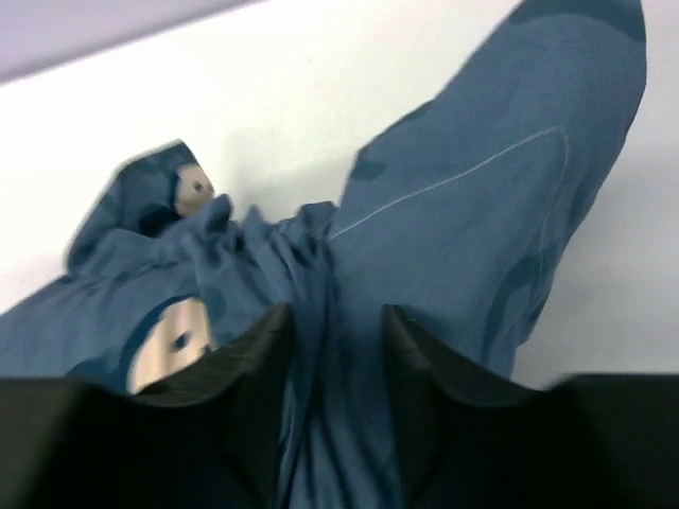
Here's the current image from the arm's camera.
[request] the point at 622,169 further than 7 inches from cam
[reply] yes
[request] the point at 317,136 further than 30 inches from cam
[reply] no
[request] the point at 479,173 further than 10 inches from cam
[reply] no
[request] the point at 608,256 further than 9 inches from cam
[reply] yes
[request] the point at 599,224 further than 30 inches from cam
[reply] no
